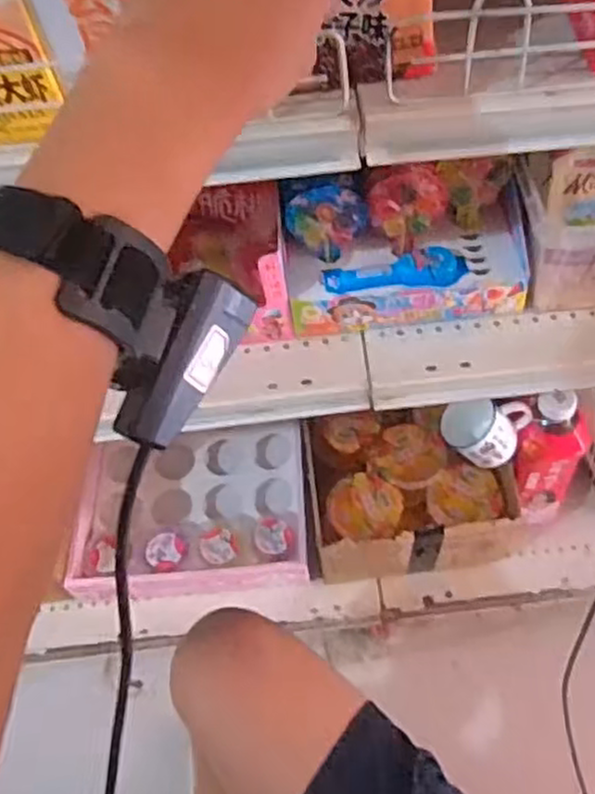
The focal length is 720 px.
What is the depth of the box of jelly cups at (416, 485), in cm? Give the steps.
Opposite edges: (308, 495), (516, 496)
Actual size: about 27.2 cm
Size in pixels = sqrt((516 - 308)^2 + (496 - 495)^2) = 208 px
Distance = focal length * actual size / size in pixels = 720 * 27.2 / 208 = 94.2 cm
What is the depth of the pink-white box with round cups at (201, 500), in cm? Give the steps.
Opposite edges: (76, 523), (304, 502)
Actual size: about 31.7 cm
Size in pixels = sqrt((304 - 76)^2 + (523 - 502)^2) = 229 px
Distance = focal length * actual size / size in pixels = 720 * 31.7 / 229 = 99.7 cm
